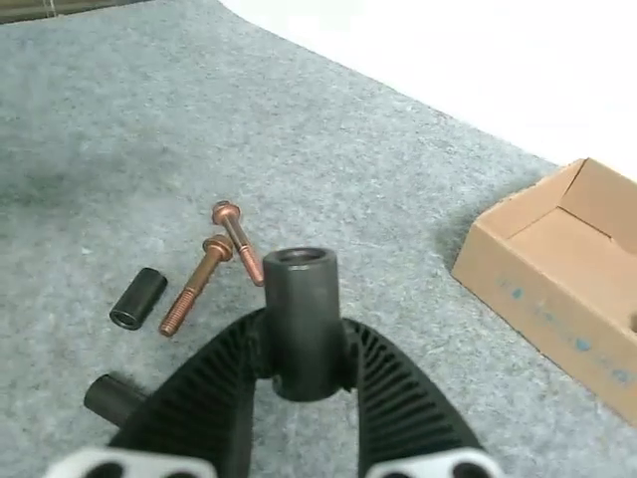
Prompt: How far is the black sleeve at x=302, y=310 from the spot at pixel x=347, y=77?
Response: 0.486 metres

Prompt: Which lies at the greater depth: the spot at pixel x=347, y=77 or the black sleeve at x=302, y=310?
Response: The spot at pixel x=347, y=77

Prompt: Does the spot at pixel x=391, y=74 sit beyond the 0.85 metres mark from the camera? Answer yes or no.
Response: No

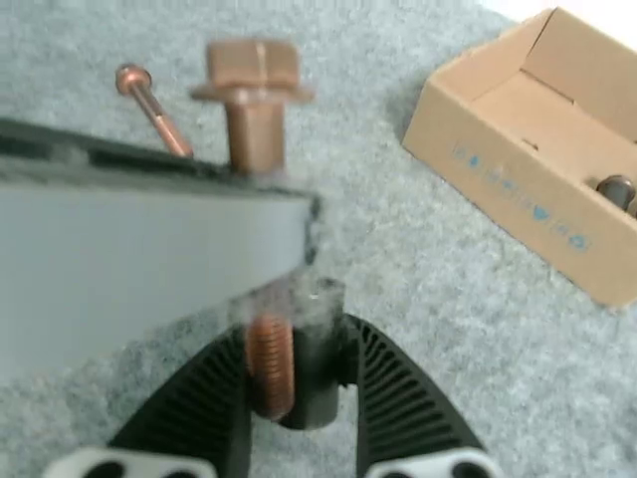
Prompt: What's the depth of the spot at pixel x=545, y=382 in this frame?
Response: 0.208 metres

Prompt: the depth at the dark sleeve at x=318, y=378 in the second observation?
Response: 0.110 metres

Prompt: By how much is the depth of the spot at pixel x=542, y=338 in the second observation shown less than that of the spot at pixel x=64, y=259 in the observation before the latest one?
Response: 0.065 metres

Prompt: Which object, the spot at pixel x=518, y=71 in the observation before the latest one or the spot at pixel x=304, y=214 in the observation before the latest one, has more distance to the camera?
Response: The spot at pixel x=518, y=71 in the observation before the latest one

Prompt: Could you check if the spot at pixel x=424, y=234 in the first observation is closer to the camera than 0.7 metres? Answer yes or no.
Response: Yes

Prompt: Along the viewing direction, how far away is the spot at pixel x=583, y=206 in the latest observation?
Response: 0.216 metres

